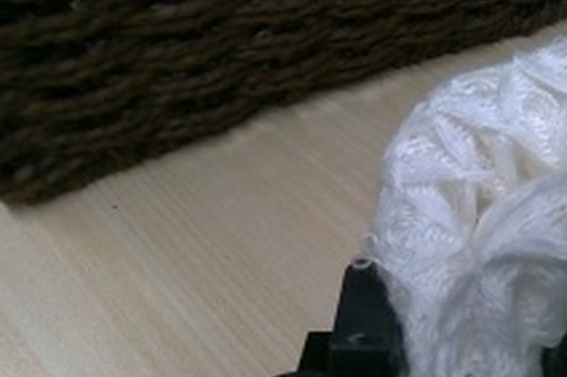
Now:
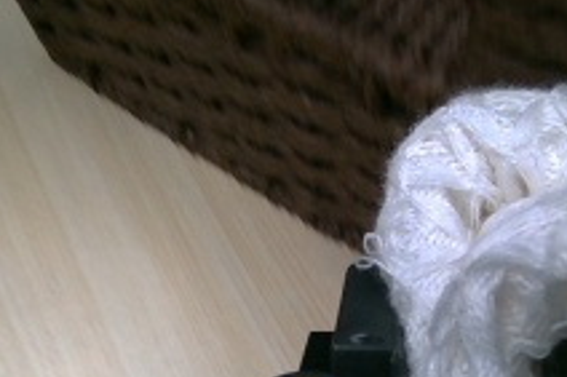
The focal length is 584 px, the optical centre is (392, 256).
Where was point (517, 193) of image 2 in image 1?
moved
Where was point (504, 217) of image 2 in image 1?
moved
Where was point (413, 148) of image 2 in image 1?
moved
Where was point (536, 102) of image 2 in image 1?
moved
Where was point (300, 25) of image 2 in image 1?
out of view
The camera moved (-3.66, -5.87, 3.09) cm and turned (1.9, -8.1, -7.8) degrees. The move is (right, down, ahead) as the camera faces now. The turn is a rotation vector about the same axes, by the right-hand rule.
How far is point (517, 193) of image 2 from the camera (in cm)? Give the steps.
Same point in image 1: it moved, so can't triangulate
Depth ≈ 8.0 cm
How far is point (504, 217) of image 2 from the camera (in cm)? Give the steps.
Same point in image 1: it moved, so can't triangulate
Depth ≈ 7.5 cm
